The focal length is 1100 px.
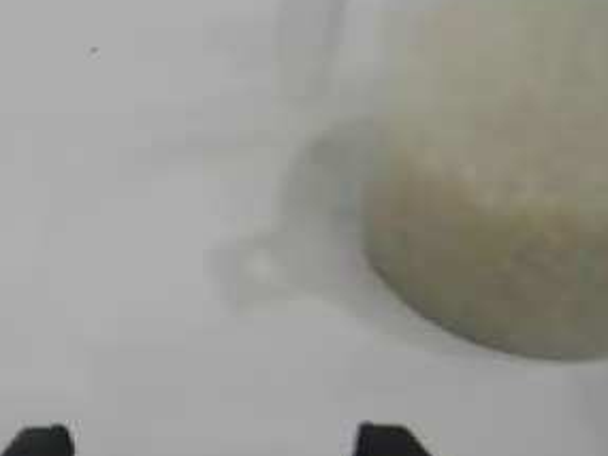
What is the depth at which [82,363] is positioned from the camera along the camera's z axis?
18.3cm

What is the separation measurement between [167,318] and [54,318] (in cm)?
2.0

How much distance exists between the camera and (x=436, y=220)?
0.603 ft

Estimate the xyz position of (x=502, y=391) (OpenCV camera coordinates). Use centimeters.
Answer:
(3.3, 2.8, 18.9)

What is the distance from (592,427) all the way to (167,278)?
7.7cm

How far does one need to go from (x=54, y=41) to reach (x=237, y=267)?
0.279ft

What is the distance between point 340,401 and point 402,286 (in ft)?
0.093

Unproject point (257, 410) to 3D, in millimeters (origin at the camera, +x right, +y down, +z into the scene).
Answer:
(-8, 30, 180)

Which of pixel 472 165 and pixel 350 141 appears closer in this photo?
pixel 472 165

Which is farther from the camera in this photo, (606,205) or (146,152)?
(146,152)

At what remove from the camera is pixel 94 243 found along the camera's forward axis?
0.206 metres

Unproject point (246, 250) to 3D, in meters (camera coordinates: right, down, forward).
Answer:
(-0.011, 0.004, 0.208)

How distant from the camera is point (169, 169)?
22.4 centimetres

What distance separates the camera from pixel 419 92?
0.183 meters

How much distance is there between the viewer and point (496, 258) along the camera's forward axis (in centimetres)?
18.2

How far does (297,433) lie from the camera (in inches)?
6.98

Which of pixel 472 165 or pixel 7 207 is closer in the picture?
pixel 472 165

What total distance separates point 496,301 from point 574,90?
1.47 inches

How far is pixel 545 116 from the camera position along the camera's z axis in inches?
6.93

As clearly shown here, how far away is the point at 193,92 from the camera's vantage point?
24.6 cm

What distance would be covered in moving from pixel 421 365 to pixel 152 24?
0.386ft
